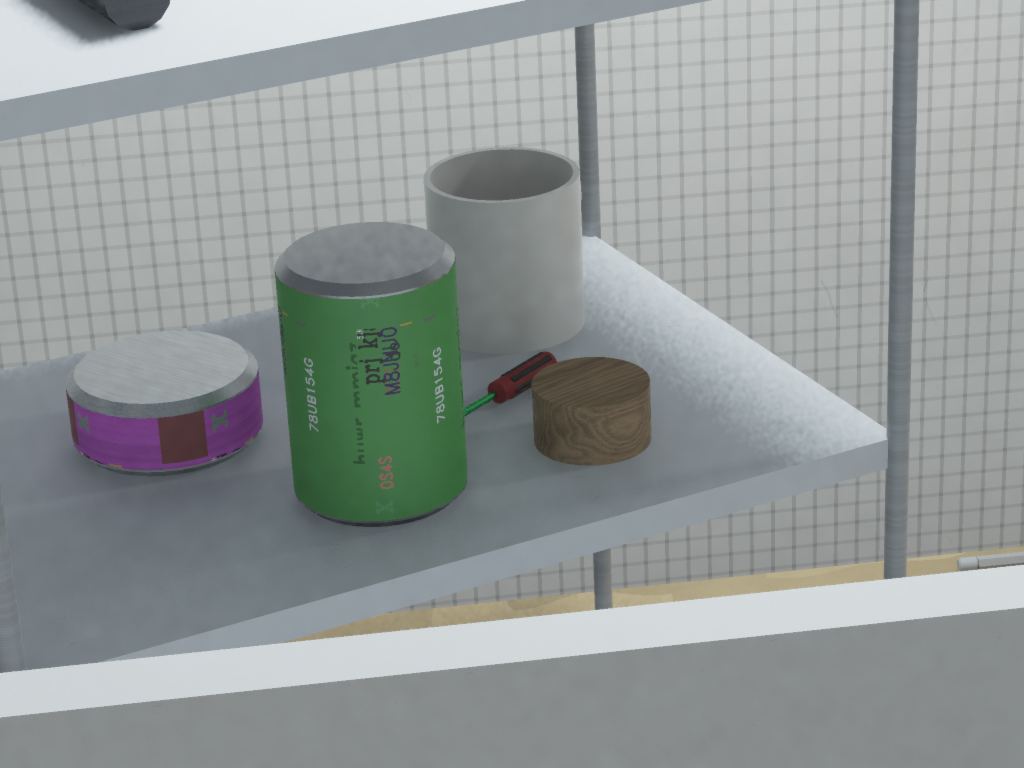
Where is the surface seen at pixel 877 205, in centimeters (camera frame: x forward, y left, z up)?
(172.7, -23.9, 11.7)

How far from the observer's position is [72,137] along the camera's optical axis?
1635 millimetres

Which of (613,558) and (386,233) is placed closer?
(386,233)

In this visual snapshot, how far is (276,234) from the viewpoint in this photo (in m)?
1.679

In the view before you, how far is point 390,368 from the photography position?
3.485 ft

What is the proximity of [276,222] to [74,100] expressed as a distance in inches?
29.80

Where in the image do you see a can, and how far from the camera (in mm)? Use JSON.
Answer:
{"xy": [372, 372], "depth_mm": 1062}

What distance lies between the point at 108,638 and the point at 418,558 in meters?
0.131

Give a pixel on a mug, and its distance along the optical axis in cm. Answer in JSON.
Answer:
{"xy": [511, 245], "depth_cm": 122.4}

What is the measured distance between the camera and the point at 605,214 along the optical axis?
170.4 centimetres

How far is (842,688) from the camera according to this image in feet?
2.082

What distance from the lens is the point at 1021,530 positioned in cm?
184.6

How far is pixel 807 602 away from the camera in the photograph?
0.639 meters

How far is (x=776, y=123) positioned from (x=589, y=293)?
42.5cm

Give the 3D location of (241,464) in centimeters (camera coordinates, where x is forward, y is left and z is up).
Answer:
(115.4, 11.8, -3.5)

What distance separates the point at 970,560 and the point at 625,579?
352 mm

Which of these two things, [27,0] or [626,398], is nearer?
[27,0]

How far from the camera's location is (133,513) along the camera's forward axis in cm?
111.7

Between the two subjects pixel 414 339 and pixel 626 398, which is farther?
pixel 626 398
